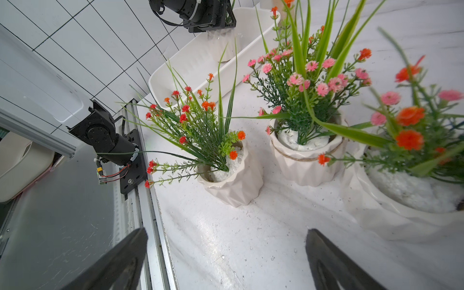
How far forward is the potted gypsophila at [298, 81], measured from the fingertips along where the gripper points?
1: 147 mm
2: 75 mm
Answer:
2
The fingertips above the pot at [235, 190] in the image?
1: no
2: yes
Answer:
1
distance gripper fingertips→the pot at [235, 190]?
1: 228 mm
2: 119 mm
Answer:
2
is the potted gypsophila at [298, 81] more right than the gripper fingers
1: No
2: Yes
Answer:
2
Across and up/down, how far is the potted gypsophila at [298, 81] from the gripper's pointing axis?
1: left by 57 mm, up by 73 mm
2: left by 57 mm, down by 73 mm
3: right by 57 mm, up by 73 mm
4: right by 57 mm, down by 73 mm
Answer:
3
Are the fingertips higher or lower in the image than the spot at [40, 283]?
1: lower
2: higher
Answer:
2
